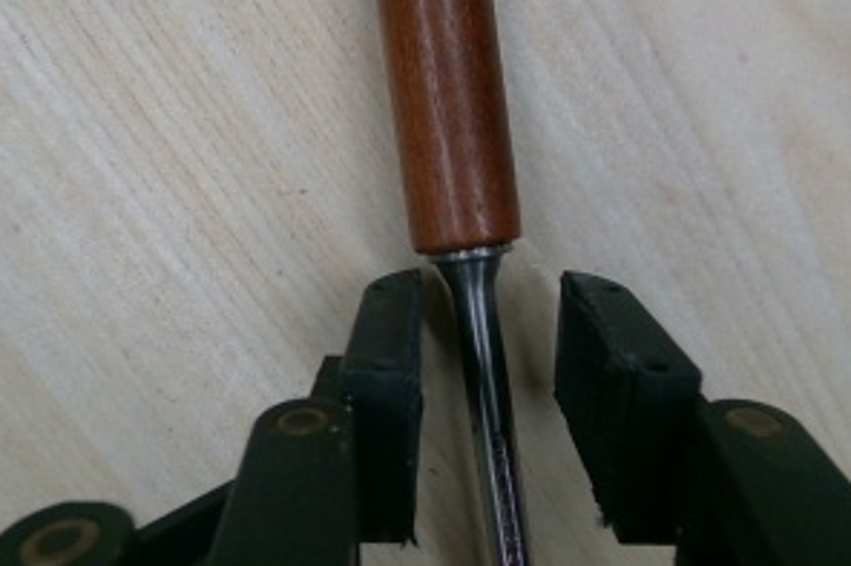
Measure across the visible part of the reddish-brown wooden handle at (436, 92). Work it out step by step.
Physical size ≈ 1.4 cm
Edge pixels: (393, 98), (501, 85)
Apparent size = √((501 − 393)² + (98 − 85)²) = 109 px
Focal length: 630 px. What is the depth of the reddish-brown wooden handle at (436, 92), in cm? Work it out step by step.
Distance from the camera = focal length × physical size / apparent size = 630 × 1.4 / 109 = 8.1 cm
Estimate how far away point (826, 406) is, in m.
0.118
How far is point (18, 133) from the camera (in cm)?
10.2
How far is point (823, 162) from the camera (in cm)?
11.4
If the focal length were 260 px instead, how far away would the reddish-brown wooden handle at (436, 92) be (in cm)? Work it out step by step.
Distance from the camera = focal length × physical size / apparent size = 260 × 1.4 / 109 = 3.3 cm
